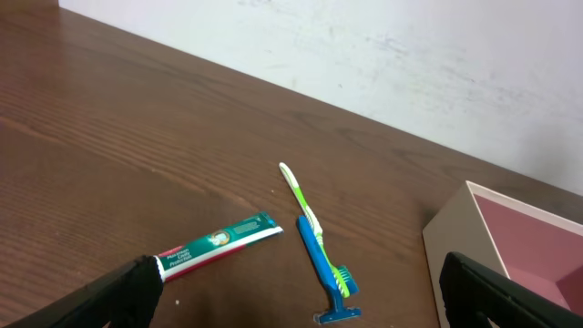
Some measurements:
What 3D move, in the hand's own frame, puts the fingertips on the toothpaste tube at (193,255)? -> The hand-frame displacement from the fingertips to the toothpaste tube at (193,255) is 81 millimeters left, 99 millimeters down and 111 millimeters forward.
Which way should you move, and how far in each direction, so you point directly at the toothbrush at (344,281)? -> 47 millimeters right and 145 millimeters down in the tool frame.
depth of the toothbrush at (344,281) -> 272 millimeters, roughly.
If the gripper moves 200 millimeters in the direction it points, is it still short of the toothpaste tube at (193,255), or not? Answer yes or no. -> no
